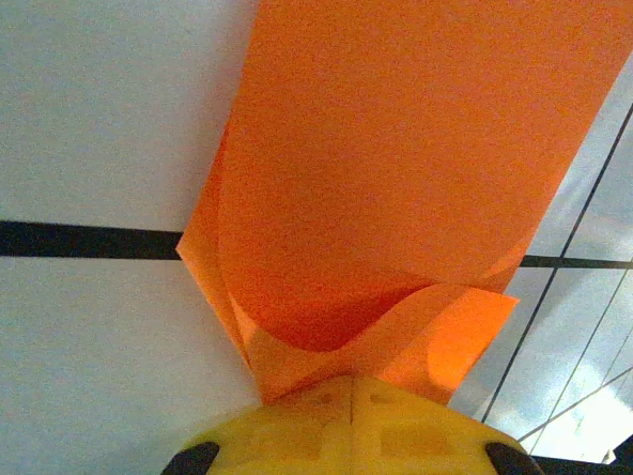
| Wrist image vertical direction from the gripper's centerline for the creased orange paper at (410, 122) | up |
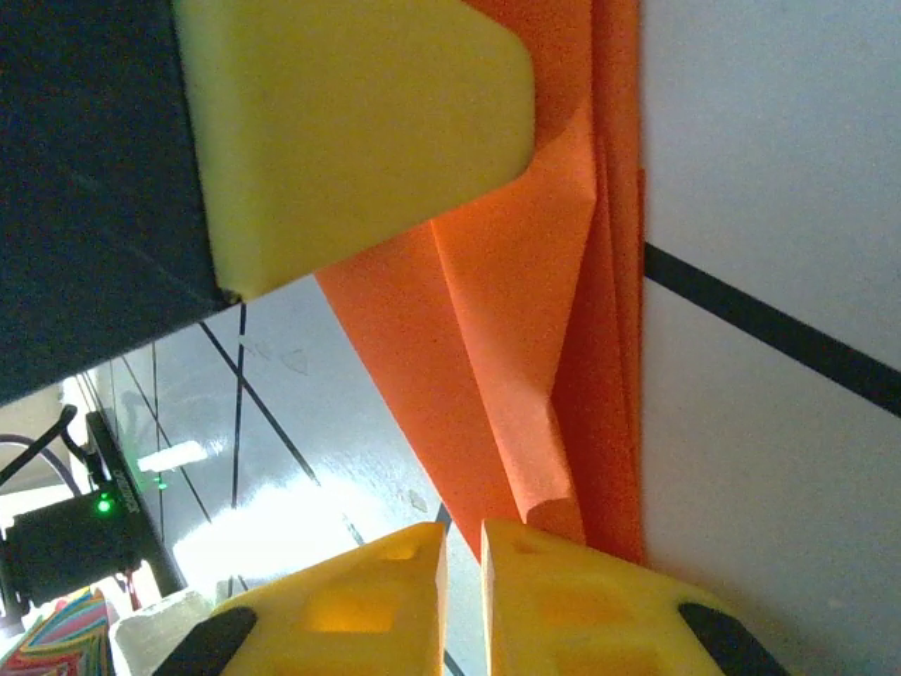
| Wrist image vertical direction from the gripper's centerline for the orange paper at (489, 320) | up |
